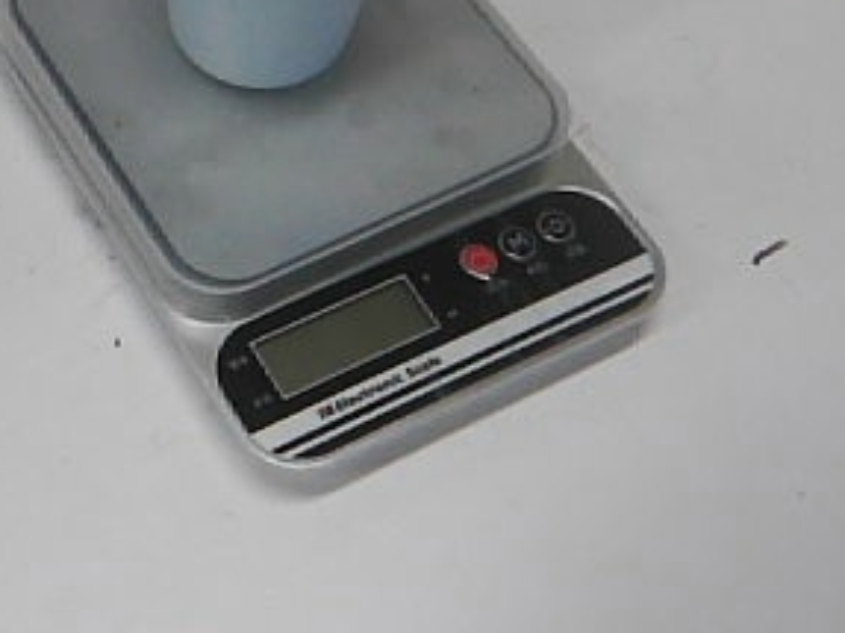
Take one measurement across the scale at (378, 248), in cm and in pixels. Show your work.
Physical size ≈ 14.3 cm
Edges: (130, 267), (509, 36)
Size in pixels = √((509 - 130)² + (267 - 36)²) = 444 px
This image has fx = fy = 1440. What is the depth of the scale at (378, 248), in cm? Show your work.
Distance = focal length · physical size / size in pixels = 1440 · 14.3 / 444 = 46.4 cm
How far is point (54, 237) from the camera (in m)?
0.461
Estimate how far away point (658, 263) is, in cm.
44.3
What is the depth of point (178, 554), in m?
0.410
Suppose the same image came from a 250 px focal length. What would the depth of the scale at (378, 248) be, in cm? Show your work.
Distance = focal length · physical size / size in pixels = 250 · 14.3 / 444 = 8.1 cm
